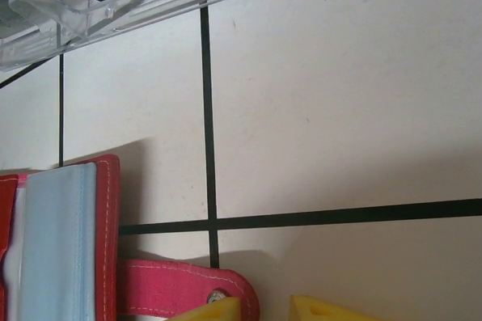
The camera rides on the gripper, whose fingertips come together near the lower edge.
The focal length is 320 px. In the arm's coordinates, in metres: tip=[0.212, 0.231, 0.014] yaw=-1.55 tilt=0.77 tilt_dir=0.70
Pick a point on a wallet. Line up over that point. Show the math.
Wallet: at (67, 285)
Where the gripper would land: (275, 309)
Gap right in the picture ≈ -0.084 m
Gap up in the picture ≈ 0.004 m
Picture right, in the arm's axes = (cos(yaw), sin(yaw)) = (cos(-1.55), sin(-1.55)) = (0.021, -1.000)
Picture up, in the arm's axes = (-sin(yaw), cos(yaw)) = (1.000, 0.021)
Move = gap right × picture right + gap up × picture up = -0.084 × (0.021, -1.000) + 0.004 × (1.000, 0.021) = (0.002, 0.084) m
Target = tip + move = (0.212, 0.231) + (0.002, 0.084) = (0.214, 0.315) m
Distance to move = √(0.002² + 0.084²) = 0.084 m
Already lined up (within 0.02 m)? 0.084 ≥ 0.02, so no
